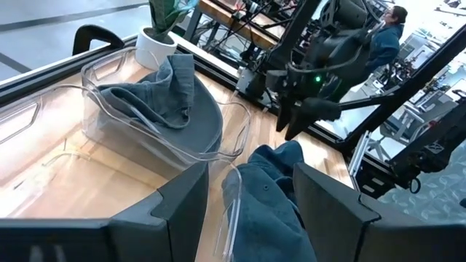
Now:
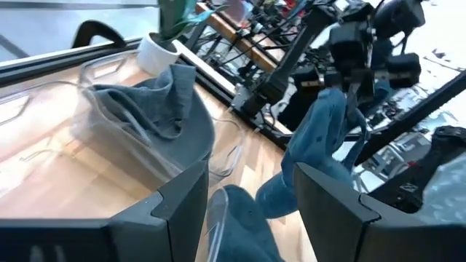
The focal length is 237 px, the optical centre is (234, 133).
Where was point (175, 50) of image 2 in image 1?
[171, 42]
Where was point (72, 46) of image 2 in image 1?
[73, 53]
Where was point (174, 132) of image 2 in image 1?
[182, 121]
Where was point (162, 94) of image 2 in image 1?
[165, 85]
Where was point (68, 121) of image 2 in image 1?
[79, 125]
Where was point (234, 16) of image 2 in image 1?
[227, 0]
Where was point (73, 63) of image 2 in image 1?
[76, 69]
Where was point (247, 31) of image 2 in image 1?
[243, 13]
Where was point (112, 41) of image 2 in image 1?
[109, 43]
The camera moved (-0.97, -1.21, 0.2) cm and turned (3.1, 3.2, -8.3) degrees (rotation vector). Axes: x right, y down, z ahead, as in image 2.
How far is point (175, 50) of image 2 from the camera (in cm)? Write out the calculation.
Same point in image 1: (171, 42)
Lens distortion: small
Without the rotation = (171, 42) rotated by (-3.1, -3.2, 8.3) degrees = (171, 46)
Disparity in x = 171 - 175 = -4 px, too small to triangulate
Estimated depth ~ 63.4 cm
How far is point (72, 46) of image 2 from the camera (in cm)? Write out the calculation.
Same point in image 1: (73, 53)
Lens distortion: small
Without the rotation = (73, 53) rotated by (-3.1, -3.2, 8.3) degrees = (69, 41)
Disparity in y = 41 - 46 = -5 px, too small to triangulate
Estimated depth ~ 54.7 cm
